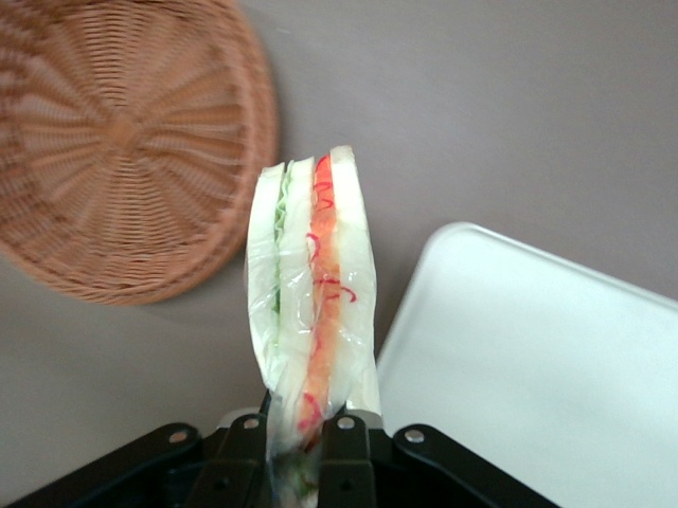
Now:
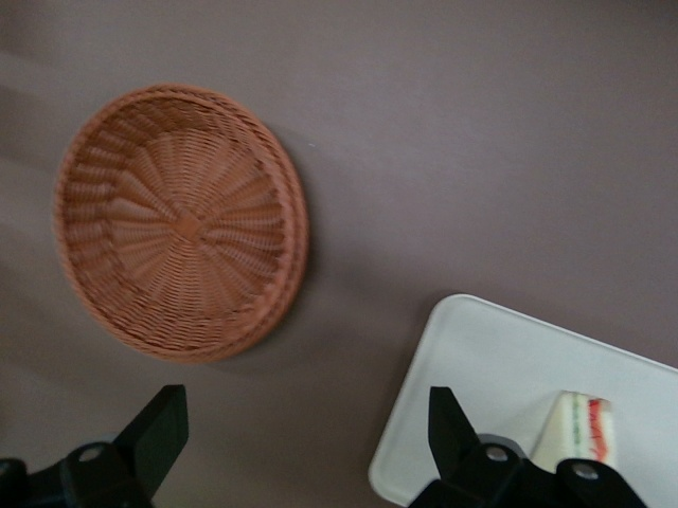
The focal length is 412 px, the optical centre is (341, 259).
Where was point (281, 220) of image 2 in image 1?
[241, 127]
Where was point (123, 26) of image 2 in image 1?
out of view
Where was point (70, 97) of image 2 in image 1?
out of view
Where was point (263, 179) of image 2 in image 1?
[218, 72]
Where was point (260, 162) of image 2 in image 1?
[215, 49]
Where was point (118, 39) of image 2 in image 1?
out of view
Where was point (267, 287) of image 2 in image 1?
[223, 212]
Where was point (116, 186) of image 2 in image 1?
[24, 77]
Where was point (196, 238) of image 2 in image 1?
[132, 148]
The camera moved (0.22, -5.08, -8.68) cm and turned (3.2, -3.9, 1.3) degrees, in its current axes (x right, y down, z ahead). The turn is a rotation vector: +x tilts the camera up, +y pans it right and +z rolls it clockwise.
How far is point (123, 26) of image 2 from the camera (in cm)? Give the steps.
Same point in image 1: out of view, so can't triangulate
Estimated depth ~ 46.7 cm
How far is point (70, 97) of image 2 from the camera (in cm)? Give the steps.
Same point in image 1: out of view, so can't triangulate
Estimated depth ~ 49.0 cm
